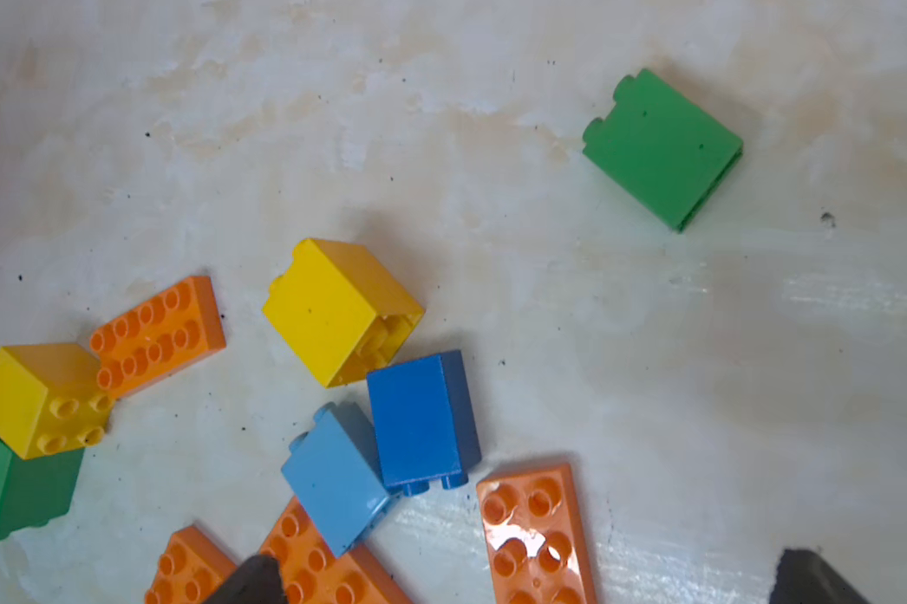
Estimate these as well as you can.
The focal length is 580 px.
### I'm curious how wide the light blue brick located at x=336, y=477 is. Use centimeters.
3.6 cm

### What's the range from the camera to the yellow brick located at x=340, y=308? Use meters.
0.197 m

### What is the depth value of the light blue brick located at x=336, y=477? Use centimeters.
21.2 cm

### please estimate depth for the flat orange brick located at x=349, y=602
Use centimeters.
21.2 cm

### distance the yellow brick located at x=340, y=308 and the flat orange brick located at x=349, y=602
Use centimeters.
10.3 cm

